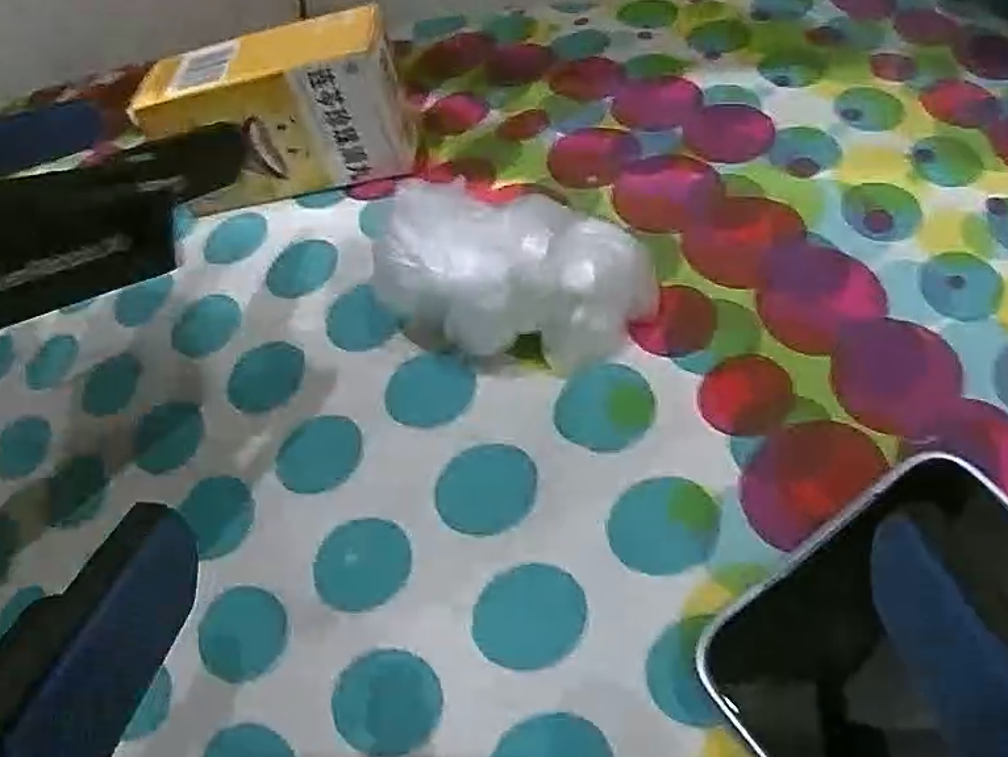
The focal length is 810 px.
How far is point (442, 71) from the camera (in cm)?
30.9
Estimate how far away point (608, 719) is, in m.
0.143
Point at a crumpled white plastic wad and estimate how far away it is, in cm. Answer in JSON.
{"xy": [508, 269], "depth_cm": 19.2}
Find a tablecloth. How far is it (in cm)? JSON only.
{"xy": [407, 632], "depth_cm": 16.4}
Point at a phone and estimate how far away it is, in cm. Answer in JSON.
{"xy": [878, 699], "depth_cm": 12.6}
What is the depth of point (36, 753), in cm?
6.1
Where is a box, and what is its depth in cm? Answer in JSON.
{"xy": [286, 107], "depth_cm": 24.5}
